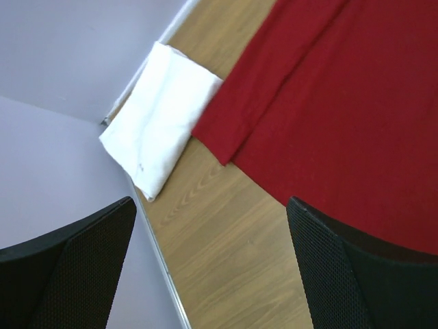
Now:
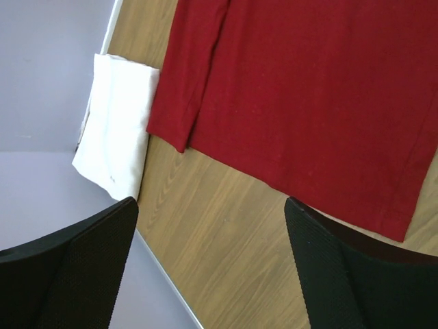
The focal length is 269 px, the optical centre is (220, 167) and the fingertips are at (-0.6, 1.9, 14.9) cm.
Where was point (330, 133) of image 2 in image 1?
[382, 197]
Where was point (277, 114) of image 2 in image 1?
[333, 162]
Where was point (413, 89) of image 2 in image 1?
out of view
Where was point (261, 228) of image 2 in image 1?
[284, 260]
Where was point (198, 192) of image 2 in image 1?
[227, 207]
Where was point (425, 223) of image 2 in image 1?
out of view
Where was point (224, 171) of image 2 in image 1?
[261, 196]
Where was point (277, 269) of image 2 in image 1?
[289, 304]
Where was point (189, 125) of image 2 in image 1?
[239, 143]
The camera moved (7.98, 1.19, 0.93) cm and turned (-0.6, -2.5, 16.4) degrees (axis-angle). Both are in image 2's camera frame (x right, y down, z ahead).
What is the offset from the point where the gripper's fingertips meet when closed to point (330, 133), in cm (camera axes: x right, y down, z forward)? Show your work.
Same point in image 1: (382, 197)
Lens distortion: small
Without the rotation = (382, 197) rotated by (0.6, 2.5, -16.4) degrees = (400, 145)
Disparity in x = 400 - 330 = 70 px
Pixels from centre = 400 - 220 = 180 px
Depth = (focal length * move right - pixels from centre * move ahead) / disparity = (269 * 7.98 - 180 * 0.93) / 70 = (2146.62 - 167.4) / 70 = 1979.22 / 70 = 28.3 cm
Right of the camera: about 11.7 cm
Down from the camera: about -3.7 cm
Offset = (right, down, depth) - fingertips = (11.7, -3.7, 28.3) - (-0.6, 1.9, 14.9) = (12.3, -5.6, 13.4) cm
Between the fingers? no
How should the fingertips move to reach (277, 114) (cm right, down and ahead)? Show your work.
Same point in image 1: (333, 162)
Lens distortion: small
Without the rotation = (333, 162) rotated by (0.6, 2.5, -16.4) degrees = (340, 125)
Disparity in x = 340 - 277 = 63 px
Pixels from centre = 340 - 220 = 120 px
Depth = (focal length * move right - pixels from centre * move ahead) / disparity = (269 * 7.98 - 120 * 0.93) / 63 = (2146.62 - 111.6) / 63 = 2035.02 / 63 = 32.3 cm
Right of the camera = (x - centre x) * depth / focal length = (277 - 220) * 32.3 / 269 = 6.8 cm
Down from the camera = (y - centre y) * depth / focal length = (114 - 167) * 32.3 / 269 = -6.4 cm
Offset = (right, down, depth) - fingertips = (6.8, -6.4, 32.3) - (-0.6, 1.9, 14.9) = (7.4, -8.3, 17.4) cm
Between the fingers? no
